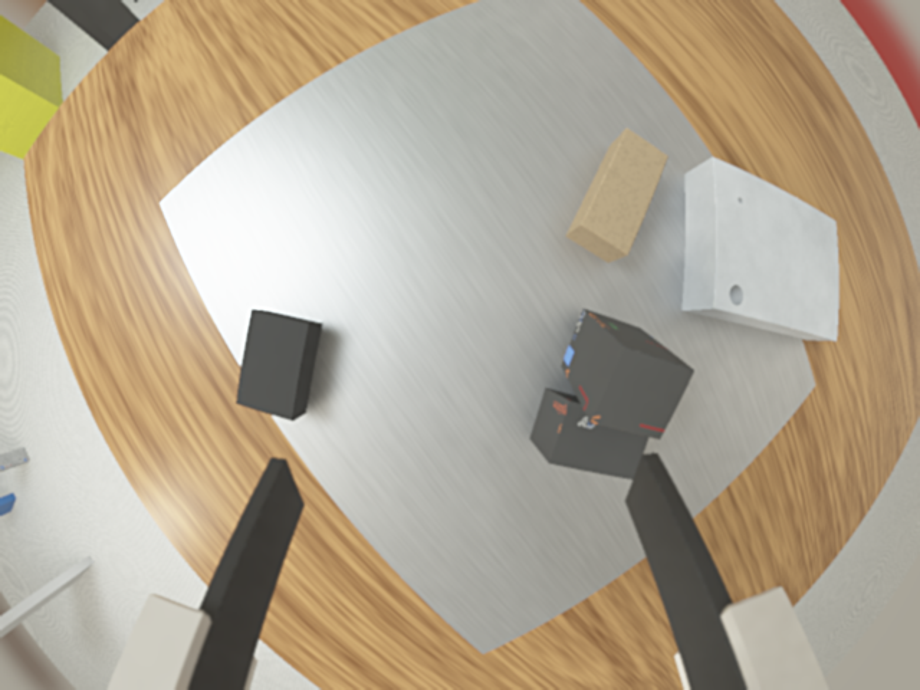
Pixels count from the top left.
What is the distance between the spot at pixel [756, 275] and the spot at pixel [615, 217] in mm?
118 millimetres
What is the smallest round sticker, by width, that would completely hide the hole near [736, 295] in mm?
14 millimetres
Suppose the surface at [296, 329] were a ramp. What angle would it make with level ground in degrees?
0°
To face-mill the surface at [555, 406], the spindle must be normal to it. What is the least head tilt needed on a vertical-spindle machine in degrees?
90°
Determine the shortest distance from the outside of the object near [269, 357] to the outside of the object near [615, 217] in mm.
169 millimetres
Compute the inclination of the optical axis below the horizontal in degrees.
87°
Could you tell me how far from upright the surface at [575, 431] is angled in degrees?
90°
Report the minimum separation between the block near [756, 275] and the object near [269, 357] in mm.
252 millimetres
